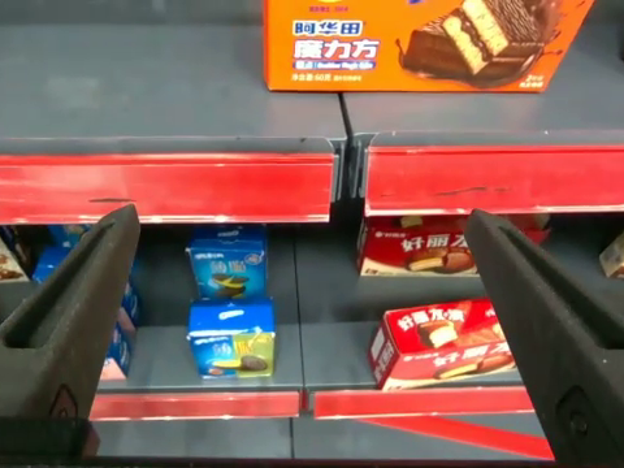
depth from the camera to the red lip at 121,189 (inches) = 9.1
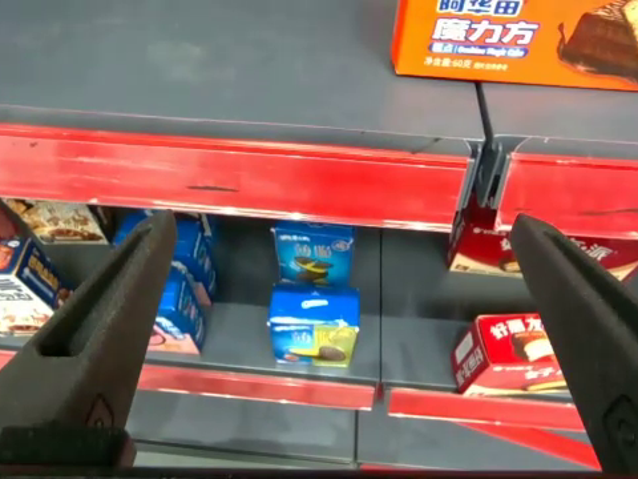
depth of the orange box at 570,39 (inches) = 8.1
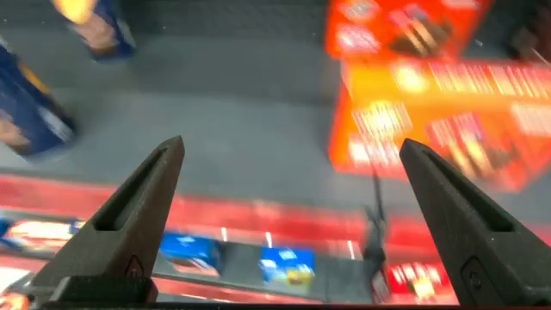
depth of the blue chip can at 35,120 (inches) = 11.3
